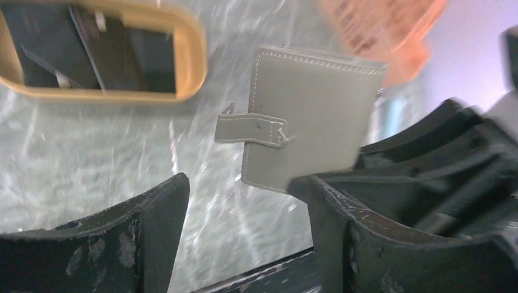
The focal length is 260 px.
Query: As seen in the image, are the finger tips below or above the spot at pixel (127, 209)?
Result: Above.
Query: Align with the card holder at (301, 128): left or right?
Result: Right.
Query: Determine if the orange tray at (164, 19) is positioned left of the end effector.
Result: Yes.
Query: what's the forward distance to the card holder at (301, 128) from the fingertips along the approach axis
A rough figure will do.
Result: About 4 cm.
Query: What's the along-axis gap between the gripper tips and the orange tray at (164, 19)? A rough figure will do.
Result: About 22 cm.
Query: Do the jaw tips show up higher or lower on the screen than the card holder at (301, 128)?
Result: Lower.
